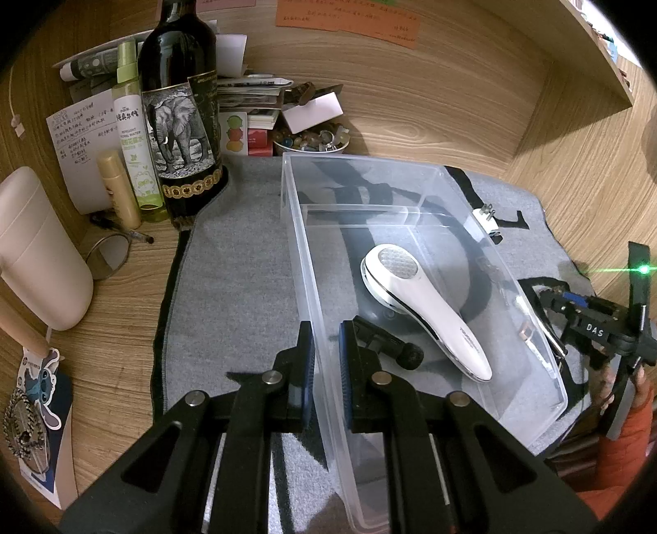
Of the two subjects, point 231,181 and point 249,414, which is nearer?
point 249,414

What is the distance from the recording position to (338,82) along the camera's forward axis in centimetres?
30.3

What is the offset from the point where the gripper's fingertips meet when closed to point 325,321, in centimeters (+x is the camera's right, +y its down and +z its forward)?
(-0.2, 0.8, 6.2)

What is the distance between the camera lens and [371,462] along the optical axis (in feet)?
0.425

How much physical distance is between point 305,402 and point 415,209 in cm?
25.3

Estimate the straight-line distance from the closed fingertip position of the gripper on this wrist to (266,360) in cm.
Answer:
6.5

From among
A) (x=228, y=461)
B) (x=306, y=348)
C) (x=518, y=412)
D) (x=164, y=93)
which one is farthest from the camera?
(x=518, y=412)

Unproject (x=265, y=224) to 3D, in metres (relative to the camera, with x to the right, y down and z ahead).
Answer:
(-0.063, -0.042, 0.244)

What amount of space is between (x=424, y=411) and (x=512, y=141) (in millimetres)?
588

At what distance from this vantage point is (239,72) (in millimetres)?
197

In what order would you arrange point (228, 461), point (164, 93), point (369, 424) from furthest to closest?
point (164, 93), point (369, 424), point (228, 461)

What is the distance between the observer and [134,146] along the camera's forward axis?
17.4 cm

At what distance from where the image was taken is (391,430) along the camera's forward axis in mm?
57

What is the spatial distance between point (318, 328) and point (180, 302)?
13.7 cm

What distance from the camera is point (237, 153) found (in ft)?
0.862

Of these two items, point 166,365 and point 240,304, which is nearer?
point 166,365

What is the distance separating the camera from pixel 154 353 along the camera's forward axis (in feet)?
0.516

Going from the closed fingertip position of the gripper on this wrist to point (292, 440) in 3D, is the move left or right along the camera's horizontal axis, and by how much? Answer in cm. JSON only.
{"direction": "left", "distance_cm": 2.3}

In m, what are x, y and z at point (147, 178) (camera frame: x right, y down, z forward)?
(-0.191, -0.093, 0.205)

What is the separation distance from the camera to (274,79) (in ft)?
0.696

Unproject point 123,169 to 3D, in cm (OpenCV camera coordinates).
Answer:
(-21.5, -10.1, 18.5)

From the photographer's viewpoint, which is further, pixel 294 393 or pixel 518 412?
pixel 518 412

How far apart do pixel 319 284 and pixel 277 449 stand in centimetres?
13.4

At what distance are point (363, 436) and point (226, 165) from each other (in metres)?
0.286

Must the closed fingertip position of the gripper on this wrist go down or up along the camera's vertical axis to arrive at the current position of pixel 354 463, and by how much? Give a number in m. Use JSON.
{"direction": "down", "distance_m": 0.095}

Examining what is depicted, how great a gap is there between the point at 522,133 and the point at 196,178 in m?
0.612

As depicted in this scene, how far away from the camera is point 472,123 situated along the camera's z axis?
0.367 m
